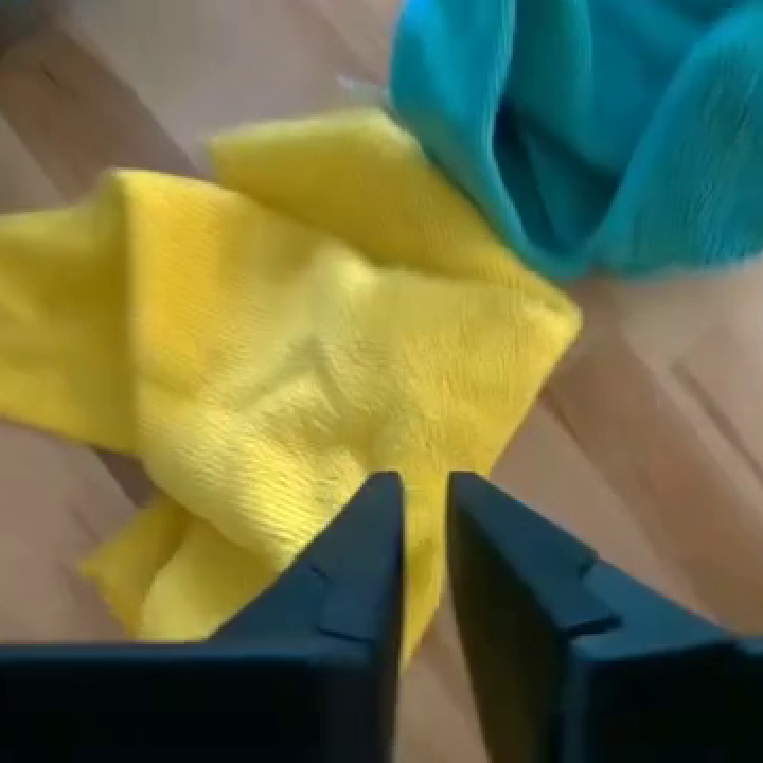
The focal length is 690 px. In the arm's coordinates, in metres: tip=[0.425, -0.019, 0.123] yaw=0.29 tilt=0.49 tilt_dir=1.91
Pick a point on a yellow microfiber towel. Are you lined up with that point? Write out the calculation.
Yellow microfiber towel: pixel (270, 363)
Spot straight below the gripper: (405, 485)
Error right in the image: about -0.042 m
Error up in the image: about 0.038 m
Image right, in the arm's axes = (cos(yaw), sin(yaw)) = (cos(0.29), sin(0.29)) = (0.958, 0.286)
Image up, in the arm's axes = (-sin(yaw), cos(yaw)) = (-0.286, 0.958)
Move = error right * image right + error up * image up = -0.042 * (0.958, 0.286) + 0.038 * (-0.286, 0.958) = (-0.051, 0.024) m
Target = tip + move = (0.425, -0.019) + (-0.051, 0.024) = (0.374, 0.005) m
Length of the move = sqrt((-0.051)^2 + 0.024^2) = 0.056 m
Lined up (within 0.02 m)? 0.056 >= 0.02, so no
